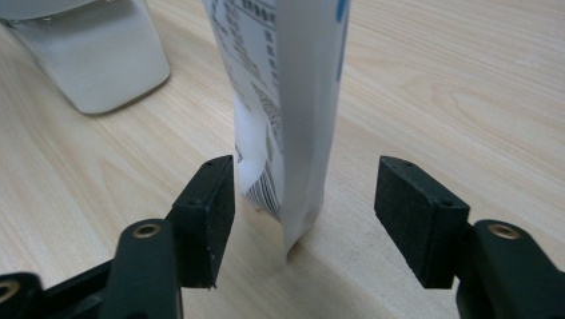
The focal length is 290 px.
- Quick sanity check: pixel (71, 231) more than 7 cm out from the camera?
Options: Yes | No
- Yes
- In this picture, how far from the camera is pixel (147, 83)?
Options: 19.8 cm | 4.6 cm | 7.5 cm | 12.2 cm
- 19.8 cm
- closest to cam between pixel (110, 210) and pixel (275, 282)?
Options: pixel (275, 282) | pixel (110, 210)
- pixel (275, 282)
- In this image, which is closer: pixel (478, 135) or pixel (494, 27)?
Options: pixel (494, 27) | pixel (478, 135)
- pixel (478, 135)
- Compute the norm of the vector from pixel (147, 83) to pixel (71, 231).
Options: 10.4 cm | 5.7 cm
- 10.4 cm
